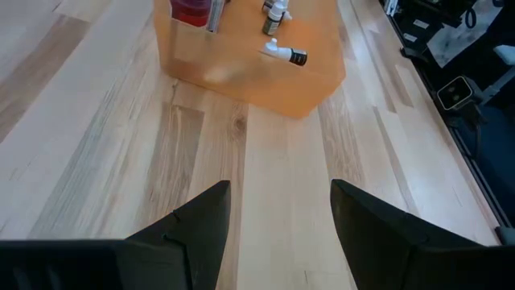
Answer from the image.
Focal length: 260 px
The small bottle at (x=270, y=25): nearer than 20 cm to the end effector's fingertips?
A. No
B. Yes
A.

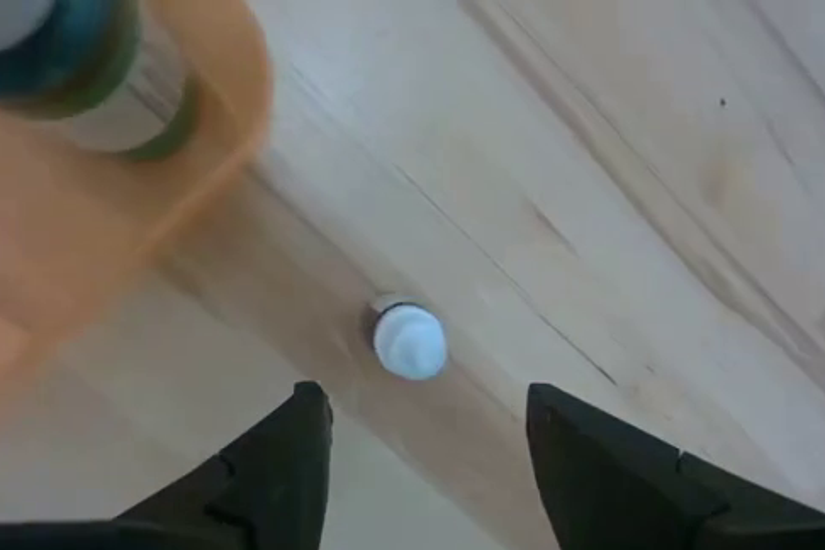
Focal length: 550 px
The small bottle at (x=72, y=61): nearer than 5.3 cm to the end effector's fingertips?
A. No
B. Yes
A.

